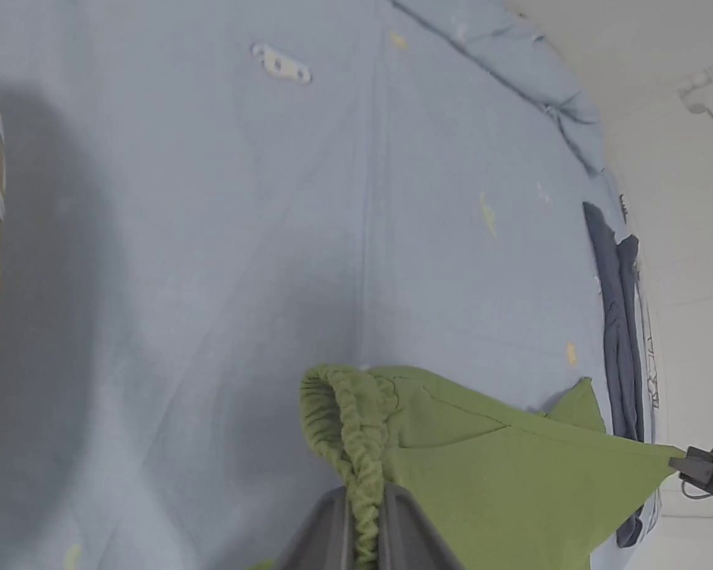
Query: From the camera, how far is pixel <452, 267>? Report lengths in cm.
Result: 26.1 cm.
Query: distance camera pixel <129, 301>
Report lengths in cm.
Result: 12.8 cm.
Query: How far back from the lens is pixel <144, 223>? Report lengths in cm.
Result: 14.1 cm.
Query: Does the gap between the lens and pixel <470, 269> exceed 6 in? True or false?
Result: True.
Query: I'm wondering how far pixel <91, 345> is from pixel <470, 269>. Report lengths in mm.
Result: 271 mm.
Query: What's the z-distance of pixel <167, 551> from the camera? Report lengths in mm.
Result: 101 mm.
